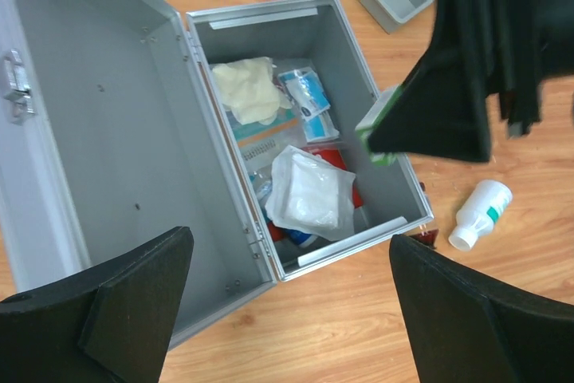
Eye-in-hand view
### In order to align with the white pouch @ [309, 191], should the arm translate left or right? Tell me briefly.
That's right.

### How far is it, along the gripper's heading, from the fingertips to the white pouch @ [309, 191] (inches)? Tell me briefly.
Still 6 inches.

